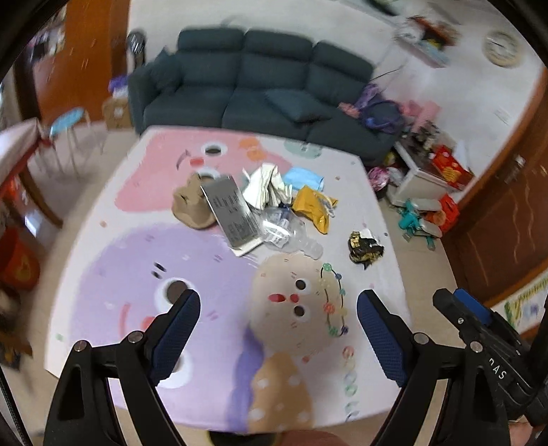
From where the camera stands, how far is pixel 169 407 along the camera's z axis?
7.11 inches

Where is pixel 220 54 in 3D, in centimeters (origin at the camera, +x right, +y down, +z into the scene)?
(-43.8, -139.4, 137.3)

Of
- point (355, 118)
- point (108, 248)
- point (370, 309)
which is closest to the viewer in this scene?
point (370, 309)

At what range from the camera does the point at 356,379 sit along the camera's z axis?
0.816 feet

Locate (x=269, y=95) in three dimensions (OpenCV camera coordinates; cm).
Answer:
(-2.9, -85.9, 128.8)

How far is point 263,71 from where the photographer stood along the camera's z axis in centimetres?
149.5

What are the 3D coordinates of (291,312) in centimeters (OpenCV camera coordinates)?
(2.6, 13.2, 30.4)

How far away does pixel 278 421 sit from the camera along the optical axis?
19.8 centimetres

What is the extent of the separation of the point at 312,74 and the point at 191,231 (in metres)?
1.784

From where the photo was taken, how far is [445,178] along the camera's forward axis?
1313 mm

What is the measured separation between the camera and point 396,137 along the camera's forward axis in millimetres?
1395

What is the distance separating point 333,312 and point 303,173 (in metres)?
0.296

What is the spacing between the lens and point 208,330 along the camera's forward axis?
0.263 m

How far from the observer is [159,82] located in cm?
119.0

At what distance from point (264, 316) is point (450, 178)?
1.769 m

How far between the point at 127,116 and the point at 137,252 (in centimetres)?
190.3

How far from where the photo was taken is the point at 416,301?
3.628 feet

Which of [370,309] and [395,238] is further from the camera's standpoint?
[395,238]

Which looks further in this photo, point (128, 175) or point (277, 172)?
point (128, 175)

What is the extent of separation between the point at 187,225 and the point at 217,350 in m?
0.212

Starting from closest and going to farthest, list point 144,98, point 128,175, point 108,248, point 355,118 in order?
point 108,248, point 128,175, point 144,98, point 355,118

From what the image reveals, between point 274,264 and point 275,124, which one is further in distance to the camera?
point 275,124

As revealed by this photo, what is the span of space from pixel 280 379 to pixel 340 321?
0.130 meters
